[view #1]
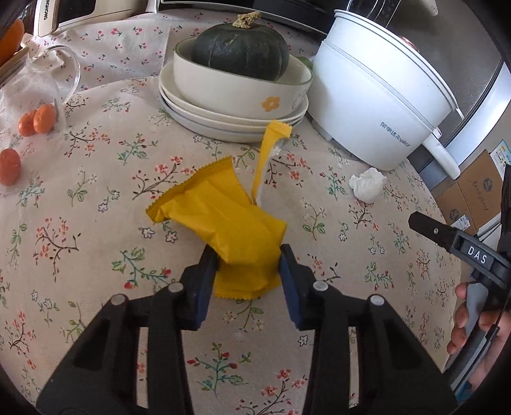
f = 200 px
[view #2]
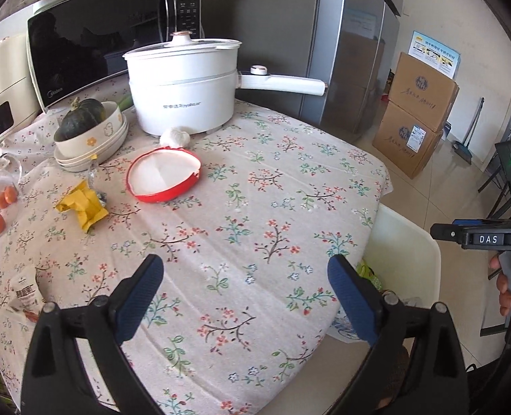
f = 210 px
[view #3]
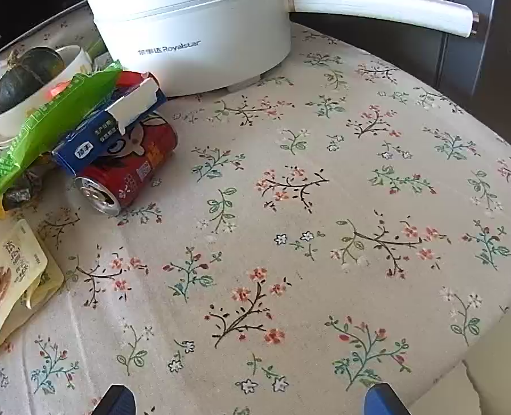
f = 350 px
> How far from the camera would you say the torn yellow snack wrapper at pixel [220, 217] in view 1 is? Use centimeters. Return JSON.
{"answer_cm": 10.6}
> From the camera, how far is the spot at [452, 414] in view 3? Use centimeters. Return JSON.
{"answer_cm": 34.8}
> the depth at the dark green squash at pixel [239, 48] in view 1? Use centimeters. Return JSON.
{"answer_cm": 13.2}
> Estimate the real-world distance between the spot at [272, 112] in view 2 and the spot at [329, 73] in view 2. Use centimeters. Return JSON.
{"answer_cm": 18.7}
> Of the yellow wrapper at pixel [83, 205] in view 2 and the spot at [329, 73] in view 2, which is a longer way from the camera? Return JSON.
{"answer": "spot at [329, 73] in view 2"}
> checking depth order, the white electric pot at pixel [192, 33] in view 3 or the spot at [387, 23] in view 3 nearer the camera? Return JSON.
{"answer": "white electric pot at pixel [192, 33] in view 3"}
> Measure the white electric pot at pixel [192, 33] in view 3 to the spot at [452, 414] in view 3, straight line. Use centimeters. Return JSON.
{"answer_cm": 53.9}
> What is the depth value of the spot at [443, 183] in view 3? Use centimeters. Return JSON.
{"answer_cm": 26.2}
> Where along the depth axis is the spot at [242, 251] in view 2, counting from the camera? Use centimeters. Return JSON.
{"answer_cm": 23.0}
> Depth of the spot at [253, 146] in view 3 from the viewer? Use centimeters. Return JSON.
{"answer_cm": 31.6}
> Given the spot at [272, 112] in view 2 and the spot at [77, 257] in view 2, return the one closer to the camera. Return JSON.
{"answer": "spot at [77, 257] in view 2"}
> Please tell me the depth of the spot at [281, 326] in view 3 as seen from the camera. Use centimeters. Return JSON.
{"answer_cm": 20.3}
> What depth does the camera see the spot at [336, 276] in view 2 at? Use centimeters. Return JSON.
{"answer_cm": 9.9}
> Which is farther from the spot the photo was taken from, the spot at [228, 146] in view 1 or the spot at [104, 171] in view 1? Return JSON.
{"answer": "spot at [228, 146] in view 1"}
